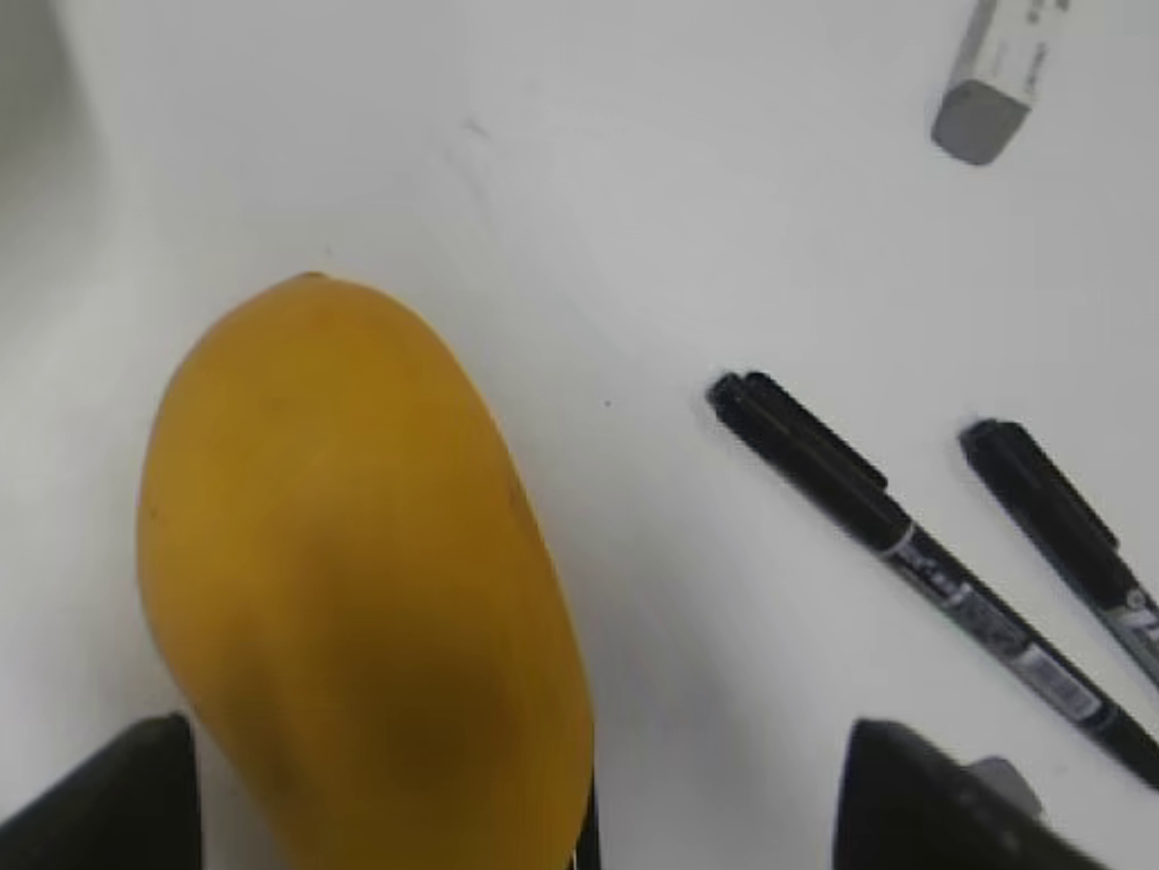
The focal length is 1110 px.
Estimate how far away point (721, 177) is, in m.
0.228
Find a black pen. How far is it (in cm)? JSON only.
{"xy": [757, 412], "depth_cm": 22.3}
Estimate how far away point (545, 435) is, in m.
0.221
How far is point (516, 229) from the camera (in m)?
0.220
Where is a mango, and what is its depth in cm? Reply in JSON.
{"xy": [358, 609], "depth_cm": 15.3}
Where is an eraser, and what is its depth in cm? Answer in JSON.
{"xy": [990, 100], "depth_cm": 23.3}
